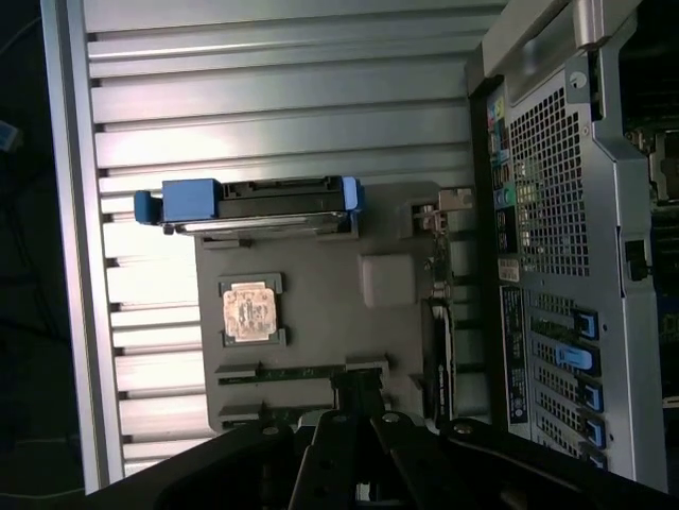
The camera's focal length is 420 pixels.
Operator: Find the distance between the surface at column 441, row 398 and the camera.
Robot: Roughly 297 mm from the viewpoint.
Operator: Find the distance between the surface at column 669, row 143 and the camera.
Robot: Roughly 350 mm from the viewpoint.
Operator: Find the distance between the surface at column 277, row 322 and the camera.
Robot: Roughly 353 mm from the viewpoint.
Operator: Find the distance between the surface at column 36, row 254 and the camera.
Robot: Roughly 1155 mm from the viewpoint.
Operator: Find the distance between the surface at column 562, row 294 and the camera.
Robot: Roughly 259 mm from the viewpoint.
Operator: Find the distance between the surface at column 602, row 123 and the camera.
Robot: Roughly 217 mm from the viewpoint.
